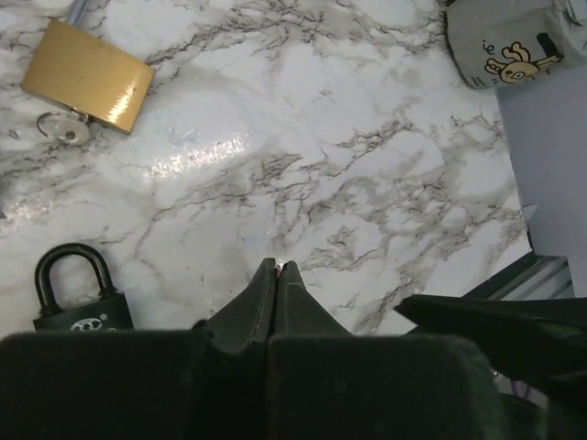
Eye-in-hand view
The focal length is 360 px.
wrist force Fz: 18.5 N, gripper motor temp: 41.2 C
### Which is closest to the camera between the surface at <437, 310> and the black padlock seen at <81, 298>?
surface at <437, 310>

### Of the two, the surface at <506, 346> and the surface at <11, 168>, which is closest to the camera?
surface at <506, 346>

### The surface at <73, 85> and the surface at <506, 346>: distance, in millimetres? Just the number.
281

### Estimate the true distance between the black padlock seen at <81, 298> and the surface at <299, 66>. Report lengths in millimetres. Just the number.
257

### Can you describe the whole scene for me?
The camera looks down past dark gripper fingers at a white surface with grey marble veining. A gold padlock with a key in it sits at the upper left, and a black padlock with its shackle up is at the lower left. At the upper right there's a grey fabric-looking item with a yellow cartoon figure, next to a plain grey surface along the right side.

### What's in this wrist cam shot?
A dark gripper is over a white marble-patterned surface with a brass-coloured padlock, a black padlock and a grey item with a cartoon print on it.

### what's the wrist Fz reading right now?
18.5 N

